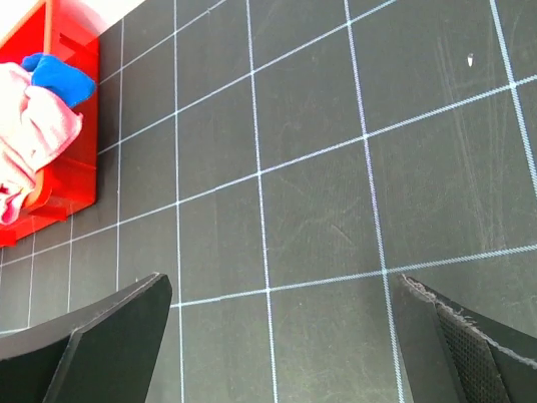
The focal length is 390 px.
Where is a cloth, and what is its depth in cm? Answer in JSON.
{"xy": [62, 79], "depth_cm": 45.8}
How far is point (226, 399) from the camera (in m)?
0.346
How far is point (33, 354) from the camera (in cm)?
7.0
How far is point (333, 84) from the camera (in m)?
0.334
